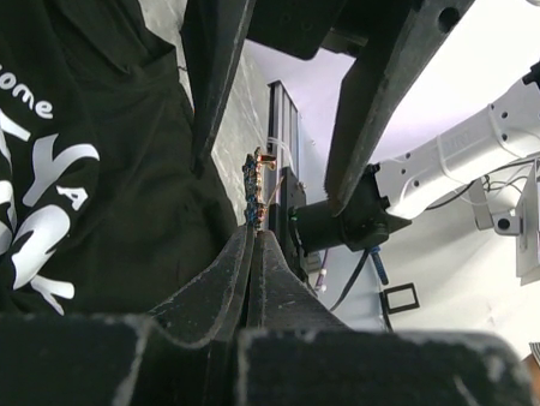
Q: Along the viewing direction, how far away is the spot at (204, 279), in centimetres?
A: about 10 centimetres
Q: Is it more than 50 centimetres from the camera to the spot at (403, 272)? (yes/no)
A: yes
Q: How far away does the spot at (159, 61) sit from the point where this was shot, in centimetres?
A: about 40 centimetres
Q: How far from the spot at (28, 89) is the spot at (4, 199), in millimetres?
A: about 82 millimetres
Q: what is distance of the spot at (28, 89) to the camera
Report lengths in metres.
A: about 0.26 metres
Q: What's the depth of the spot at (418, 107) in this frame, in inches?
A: about 33 inches
